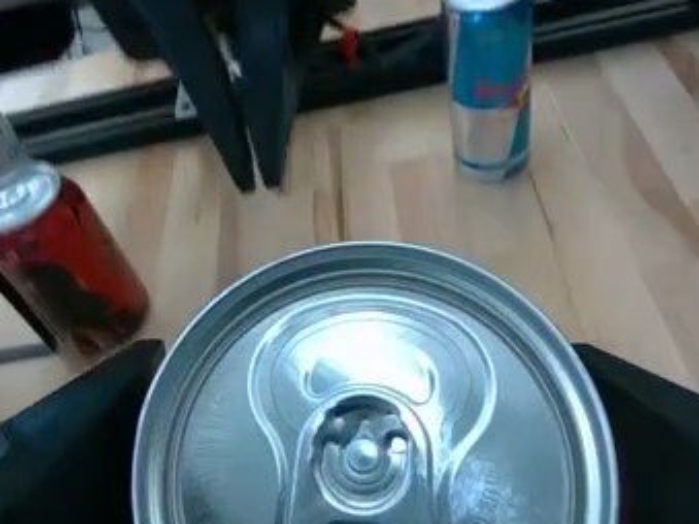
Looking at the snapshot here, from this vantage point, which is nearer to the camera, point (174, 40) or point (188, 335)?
point (188, 335)

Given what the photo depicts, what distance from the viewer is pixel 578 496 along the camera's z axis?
7.5 cm

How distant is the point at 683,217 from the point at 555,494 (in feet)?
1.313

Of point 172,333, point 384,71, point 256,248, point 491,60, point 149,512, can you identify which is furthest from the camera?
point 384,71

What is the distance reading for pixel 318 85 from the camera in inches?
21.90

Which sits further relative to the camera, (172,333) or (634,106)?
(634,106)

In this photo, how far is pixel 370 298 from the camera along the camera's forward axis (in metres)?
0.083

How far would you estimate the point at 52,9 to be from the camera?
0.198 m

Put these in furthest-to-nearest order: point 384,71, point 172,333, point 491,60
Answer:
point 384,71 > point 172,333 > point 491,60

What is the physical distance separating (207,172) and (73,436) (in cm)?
48.4

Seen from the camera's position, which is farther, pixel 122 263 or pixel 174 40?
pixel 122 263

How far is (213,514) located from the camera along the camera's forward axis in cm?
7.3

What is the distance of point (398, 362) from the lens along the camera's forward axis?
0.079 metres

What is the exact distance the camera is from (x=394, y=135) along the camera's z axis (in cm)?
52.6

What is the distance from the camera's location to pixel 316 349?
0.265 feet

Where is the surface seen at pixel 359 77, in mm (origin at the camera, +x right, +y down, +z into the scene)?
(7, -152, 552)

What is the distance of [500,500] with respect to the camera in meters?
0.074

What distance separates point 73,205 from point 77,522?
32.8 cm

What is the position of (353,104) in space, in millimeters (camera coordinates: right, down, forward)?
(2, -132, 561)

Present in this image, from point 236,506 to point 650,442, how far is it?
0.051 metres

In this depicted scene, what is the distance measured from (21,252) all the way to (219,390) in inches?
12.72

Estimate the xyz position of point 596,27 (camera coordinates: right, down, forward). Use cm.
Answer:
(19.7, -18.8, 54.7)
